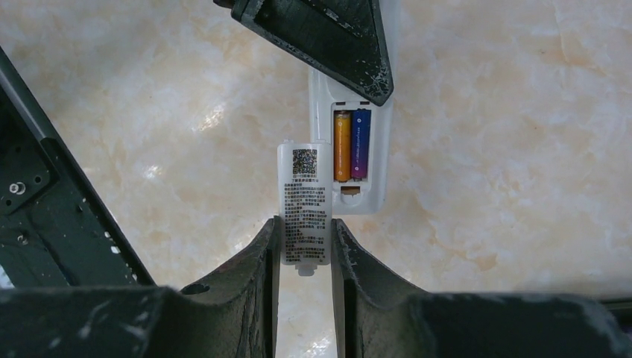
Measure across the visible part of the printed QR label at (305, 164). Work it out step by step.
True span ~ 1.0 cm
Endpoints: (305, 149), (305, 173)
Apparent span = 173 - 149 = 24 px
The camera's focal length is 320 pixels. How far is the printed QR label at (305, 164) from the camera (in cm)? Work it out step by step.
Distance from the camera = focal length * true span / apparent span = 320 * 1.0 / 24 = 13.3 cm
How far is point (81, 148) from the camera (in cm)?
34.1
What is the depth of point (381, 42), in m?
0.156
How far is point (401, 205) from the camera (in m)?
0.306
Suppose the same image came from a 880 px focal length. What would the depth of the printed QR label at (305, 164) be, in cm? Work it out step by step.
Distance from the camera = focal length * true span / apparent span = 880 * 1.0 / 24 = 36.7 cm
